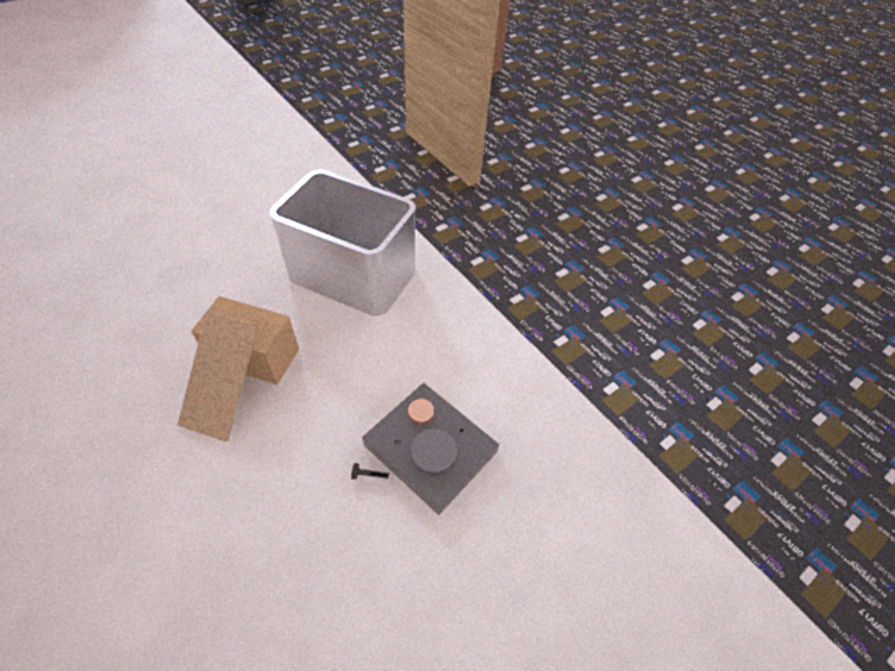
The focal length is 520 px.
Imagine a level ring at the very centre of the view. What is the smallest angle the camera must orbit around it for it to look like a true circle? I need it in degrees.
37 degrees
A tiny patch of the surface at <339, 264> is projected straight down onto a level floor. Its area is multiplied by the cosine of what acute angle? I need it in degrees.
90 degrees
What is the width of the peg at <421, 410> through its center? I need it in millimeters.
23 mm
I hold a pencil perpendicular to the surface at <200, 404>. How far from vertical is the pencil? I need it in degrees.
39 degrees
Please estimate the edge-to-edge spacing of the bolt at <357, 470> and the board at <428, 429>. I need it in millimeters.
4 mm
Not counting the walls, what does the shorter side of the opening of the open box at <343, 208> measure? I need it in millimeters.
82 mm
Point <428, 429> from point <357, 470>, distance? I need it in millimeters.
72 mm
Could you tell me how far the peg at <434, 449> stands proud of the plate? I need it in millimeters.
9 mm
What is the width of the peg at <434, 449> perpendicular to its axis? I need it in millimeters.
40 mm
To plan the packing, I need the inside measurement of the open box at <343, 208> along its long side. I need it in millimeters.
121 mm
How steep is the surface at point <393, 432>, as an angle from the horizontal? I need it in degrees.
1 degree
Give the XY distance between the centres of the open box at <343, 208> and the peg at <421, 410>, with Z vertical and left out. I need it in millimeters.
214 mm
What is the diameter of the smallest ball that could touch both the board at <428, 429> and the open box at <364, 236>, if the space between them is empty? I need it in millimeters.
109 mm
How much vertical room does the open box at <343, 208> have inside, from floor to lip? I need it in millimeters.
90 mm
